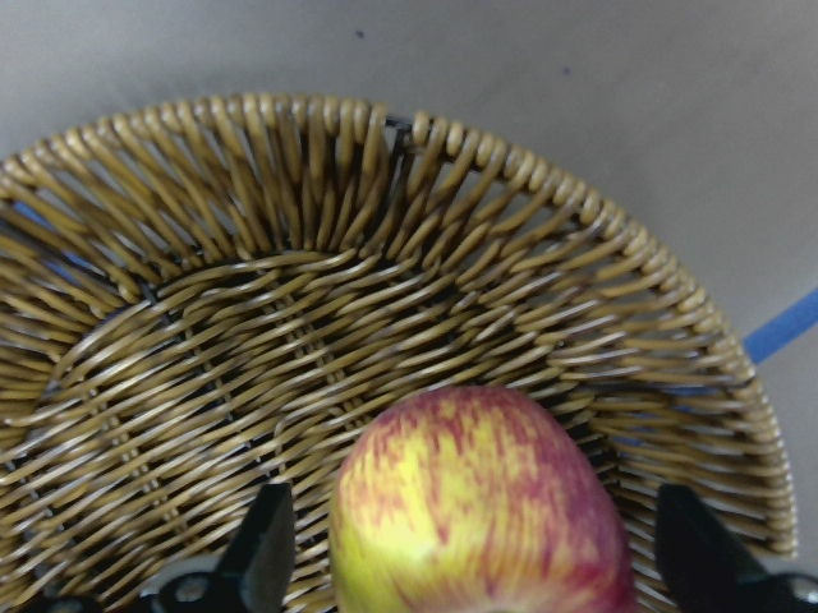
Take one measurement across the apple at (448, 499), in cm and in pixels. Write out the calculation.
Physical span ~ 5.9 cm
Opposite edges: (332, 499), (611, 499)
Span in the image = 611 - 332 = 279 px
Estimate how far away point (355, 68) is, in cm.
14.3
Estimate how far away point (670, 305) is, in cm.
14.0
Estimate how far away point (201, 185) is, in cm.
13.6
